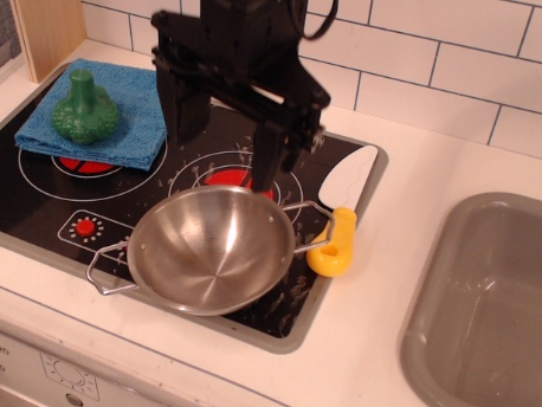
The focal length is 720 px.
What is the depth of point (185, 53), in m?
0.36
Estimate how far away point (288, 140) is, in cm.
33.4
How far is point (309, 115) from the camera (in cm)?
32.2
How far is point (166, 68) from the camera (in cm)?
35.4
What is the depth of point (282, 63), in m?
0.33
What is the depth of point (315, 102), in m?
0.31
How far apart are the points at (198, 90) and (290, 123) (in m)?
0.07
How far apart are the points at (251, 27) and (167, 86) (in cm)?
6.9
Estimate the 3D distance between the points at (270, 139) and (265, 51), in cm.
4.0
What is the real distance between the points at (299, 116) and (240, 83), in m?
0.04
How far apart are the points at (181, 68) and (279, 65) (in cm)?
5.3
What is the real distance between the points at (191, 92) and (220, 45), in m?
0.06
